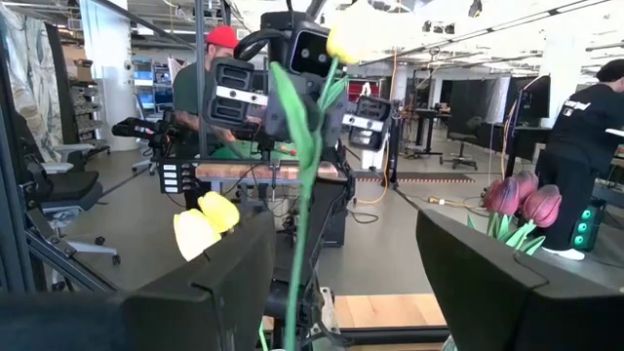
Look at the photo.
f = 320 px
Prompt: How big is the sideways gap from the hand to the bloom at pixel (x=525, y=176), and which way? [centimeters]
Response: right by 24.6 cm

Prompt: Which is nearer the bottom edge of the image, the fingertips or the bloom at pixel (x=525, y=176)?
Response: the fingertips

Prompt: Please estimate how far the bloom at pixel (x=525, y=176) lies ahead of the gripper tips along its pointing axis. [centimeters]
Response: about 25.7 cm

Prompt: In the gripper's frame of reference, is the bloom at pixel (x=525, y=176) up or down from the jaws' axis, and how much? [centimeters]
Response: down by 8.2 cm

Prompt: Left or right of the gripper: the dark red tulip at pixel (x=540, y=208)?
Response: right

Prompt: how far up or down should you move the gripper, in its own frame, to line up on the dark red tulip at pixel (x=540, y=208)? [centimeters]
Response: down by 10.4 cm

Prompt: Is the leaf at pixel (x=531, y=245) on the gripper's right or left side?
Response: right

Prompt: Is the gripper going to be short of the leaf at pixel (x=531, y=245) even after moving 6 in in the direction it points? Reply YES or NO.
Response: YES

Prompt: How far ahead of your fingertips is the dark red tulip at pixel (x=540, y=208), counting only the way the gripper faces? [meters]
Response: about 0.218 m

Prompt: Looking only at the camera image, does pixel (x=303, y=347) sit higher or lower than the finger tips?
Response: lower

